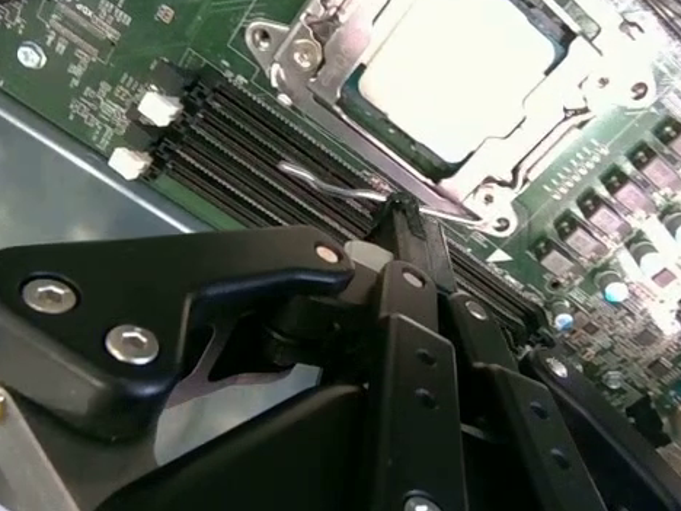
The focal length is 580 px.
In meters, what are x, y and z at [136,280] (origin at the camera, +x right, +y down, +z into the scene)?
(-0.030, 0.004, 0.086)

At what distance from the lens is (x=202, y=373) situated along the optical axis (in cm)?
10.0

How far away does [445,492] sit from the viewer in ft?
0.224

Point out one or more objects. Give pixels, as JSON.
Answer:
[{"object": "thin wire lever", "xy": [326, 185]}]

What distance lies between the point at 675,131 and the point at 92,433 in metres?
0.172

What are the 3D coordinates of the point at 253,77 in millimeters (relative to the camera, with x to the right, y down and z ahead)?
(-26, -53, 175)

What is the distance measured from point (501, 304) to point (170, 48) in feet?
0.450

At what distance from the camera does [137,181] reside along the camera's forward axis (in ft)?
0.632

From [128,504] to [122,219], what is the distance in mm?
136

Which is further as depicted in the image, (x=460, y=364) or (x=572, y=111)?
(x=572, y=111)

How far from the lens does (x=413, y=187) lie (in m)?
0.185

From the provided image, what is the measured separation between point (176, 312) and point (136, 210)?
11.5cm

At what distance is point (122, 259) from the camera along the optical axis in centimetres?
8.9

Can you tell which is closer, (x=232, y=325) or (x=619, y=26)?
(x=232, y=325)

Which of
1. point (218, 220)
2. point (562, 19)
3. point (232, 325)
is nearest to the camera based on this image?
point (232, 325)

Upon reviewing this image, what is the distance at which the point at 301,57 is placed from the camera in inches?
6.52

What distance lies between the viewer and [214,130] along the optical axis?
0.180 m

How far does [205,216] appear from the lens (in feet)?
0.650
